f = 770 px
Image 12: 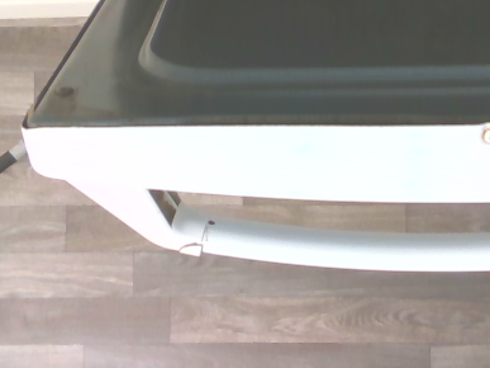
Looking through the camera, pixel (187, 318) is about 1.159 meters away.
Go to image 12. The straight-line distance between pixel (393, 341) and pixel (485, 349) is 0.135 meters.
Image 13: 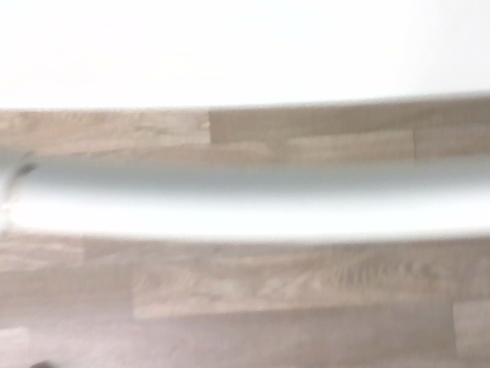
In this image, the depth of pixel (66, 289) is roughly 0.963 meters.
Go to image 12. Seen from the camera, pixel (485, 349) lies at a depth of 1.136 meters.
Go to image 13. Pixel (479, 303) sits 0.930 meters from the camera.
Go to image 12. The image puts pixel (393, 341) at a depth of 1.143 meters.
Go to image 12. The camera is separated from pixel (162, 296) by 1.161 meters.
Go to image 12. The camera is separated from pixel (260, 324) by 1.153 meters.
